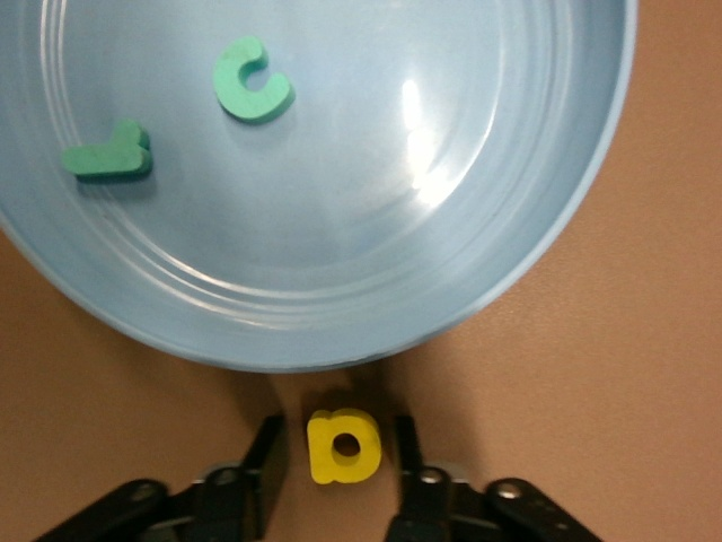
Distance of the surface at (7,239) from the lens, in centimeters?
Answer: 15.4cm
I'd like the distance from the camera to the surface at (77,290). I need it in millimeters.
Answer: 127mm
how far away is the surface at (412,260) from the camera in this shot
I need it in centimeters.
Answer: 14.3cm
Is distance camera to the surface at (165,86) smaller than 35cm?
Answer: Yes
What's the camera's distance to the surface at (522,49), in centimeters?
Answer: 13.8cm
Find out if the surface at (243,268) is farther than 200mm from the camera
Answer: No
